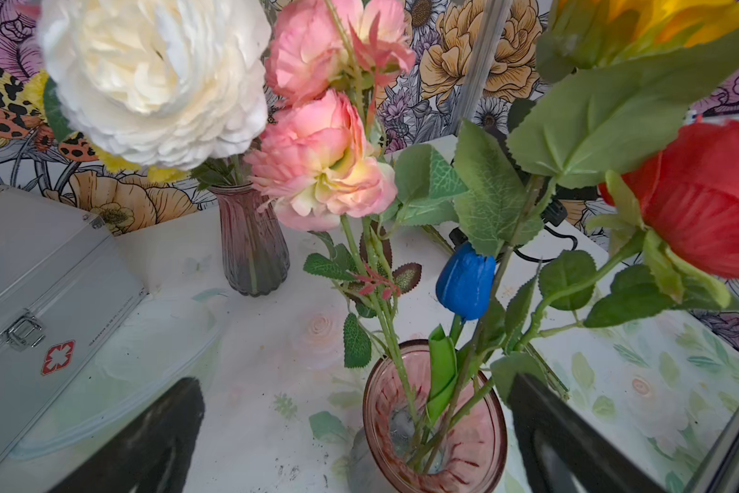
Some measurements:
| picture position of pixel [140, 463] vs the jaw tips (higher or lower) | Lower. |
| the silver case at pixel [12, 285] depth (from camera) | 32.2 centimetres. |
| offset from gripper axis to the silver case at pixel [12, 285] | Left 35.0 centimetres / down 11.7 centimetres. |
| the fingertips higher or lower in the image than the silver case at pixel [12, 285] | Lower. |
